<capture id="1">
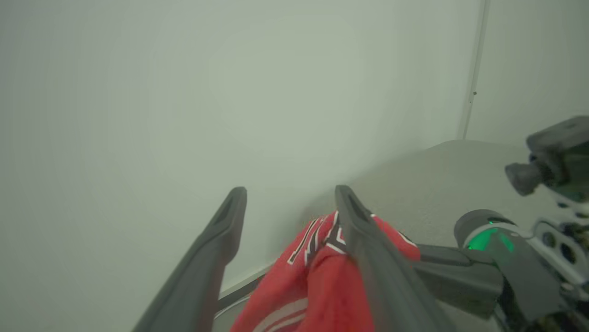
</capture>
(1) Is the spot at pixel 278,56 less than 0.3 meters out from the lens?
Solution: No.
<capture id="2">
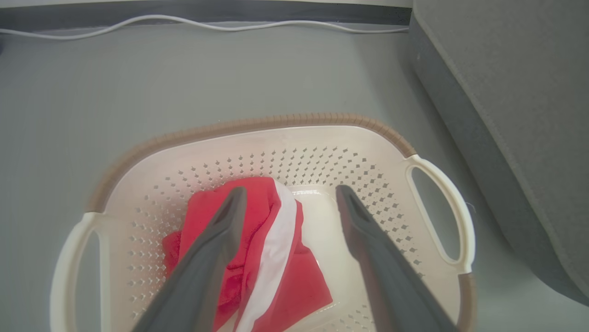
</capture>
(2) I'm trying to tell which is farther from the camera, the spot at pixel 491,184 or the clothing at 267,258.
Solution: spot at pixel 491,184
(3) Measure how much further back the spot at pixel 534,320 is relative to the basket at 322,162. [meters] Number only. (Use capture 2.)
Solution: 0.057
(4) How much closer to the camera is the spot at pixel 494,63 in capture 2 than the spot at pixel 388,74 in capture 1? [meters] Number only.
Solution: 0.568
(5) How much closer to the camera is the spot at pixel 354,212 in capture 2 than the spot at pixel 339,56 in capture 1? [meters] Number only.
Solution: 0.606
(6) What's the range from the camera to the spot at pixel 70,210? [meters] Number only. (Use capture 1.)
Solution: 0.402
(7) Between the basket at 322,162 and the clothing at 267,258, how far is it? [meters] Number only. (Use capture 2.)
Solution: 0.138
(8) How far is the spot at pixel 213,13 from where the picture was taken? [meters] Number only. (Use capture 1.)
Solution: 0.460
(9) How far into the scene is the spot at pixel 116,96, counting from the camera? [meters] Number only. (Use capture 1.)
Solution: 0.400
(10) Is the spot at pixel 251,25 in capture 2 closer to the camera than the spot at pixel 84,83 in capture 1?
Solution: No.
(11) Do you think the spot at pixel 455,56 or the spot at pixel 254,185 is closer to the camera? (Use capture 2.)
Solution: spot at pixel 254,185
